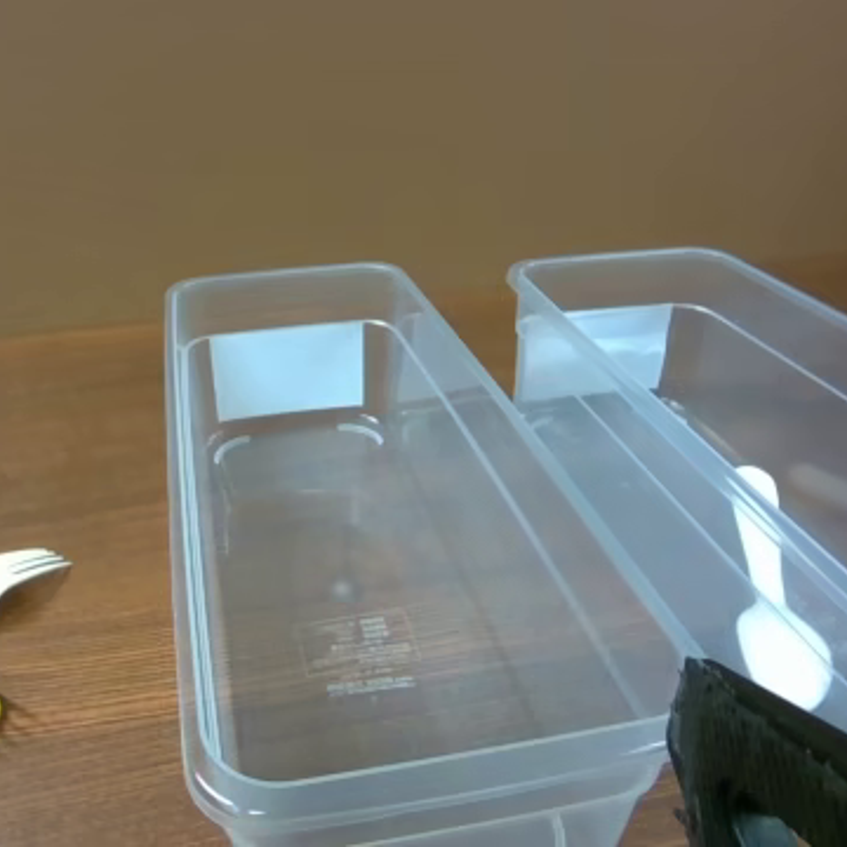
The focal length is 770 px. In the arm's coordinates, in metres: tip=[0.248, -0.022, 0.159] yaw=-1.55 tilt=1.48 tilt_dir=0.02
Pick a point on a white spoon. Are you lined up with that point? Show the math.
White spoon: pixel (787, 655)
Spot straight below the gripper: below the picture
Error right in the picture: about 0.166 m
Error up in the picture: about 0.124 m
Picture right, in the arm's axes = (cos(yaw), sin(yaw)) = (cos(-1.55), sin(-1.55)) = (0.021, -1.000)
Picture up, in the arm's axes = (-sin(yaw), cos(yaw)) = (1.000, 0.021)
Move = error right * picture right + error up * picture up = 0.166 * (0.021, -1.000) + 0.124 * (1.000, 0.021) = (0.127, -0.163) m
New position = tip + move = (0.248, -0.022) + (0.127, -0.163) = (0.375, -0.185) m
Distance to move = sqrt(0.127^2 + (-0.163)^2) = 0.207 m
Lined up (within 0.02 m)? 0.207 >= 0.02, so no
